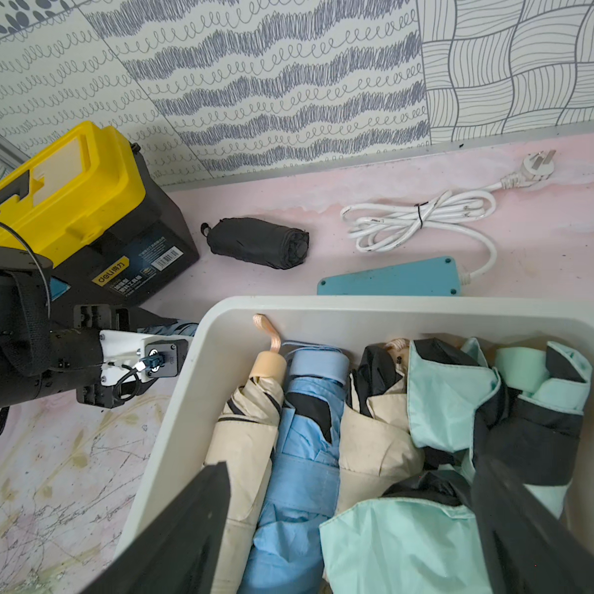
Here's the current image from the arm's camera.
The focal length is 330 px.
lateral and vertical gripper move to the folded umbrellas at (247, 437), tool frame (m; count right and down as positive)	(-0.07, 0.11)
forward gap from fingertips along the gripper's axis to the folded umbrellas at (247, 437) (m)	0.11
